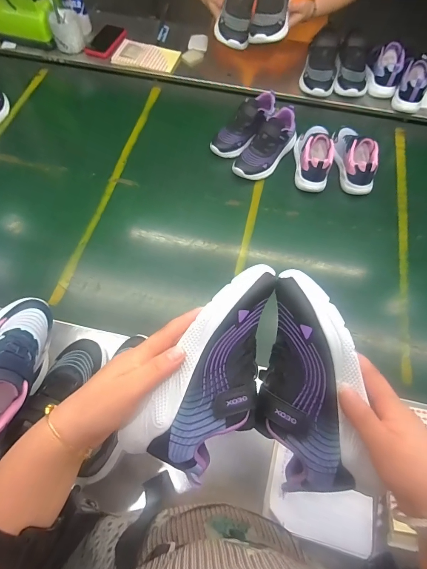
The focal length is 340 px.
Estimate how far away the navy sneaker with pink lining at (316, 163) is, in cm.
80.6
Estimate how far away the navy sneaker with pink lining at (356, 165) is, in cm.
80.5
